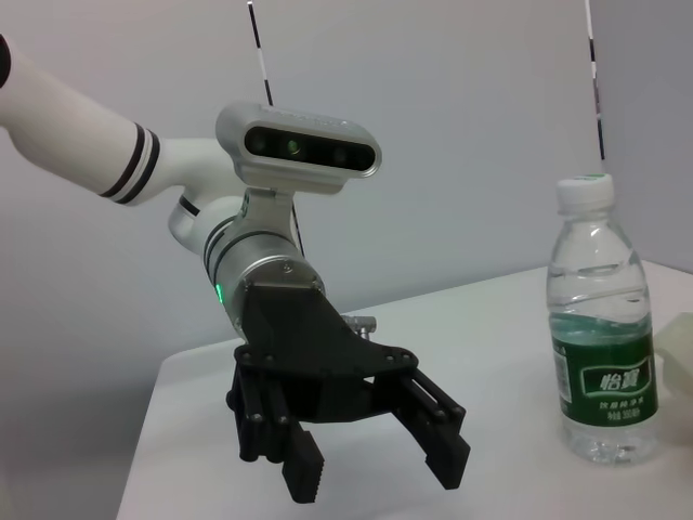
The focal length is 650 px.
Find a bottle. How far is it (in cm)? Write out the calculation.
Location: (598, 295)
Edges: (585, 177), (615, 462)
Size in pixels = √((615 − 585)² + (462 − 177)²) = 287 px
Real size ≈ 17.7 cm
Depth = focal length × real size ÷ size in pixels = 650 × 17.7 ÷ 287 = 40.1 cm
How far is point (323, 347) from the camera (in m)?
0.318
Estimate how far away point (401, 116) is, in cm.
80.5
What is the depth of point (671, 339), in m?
0.448
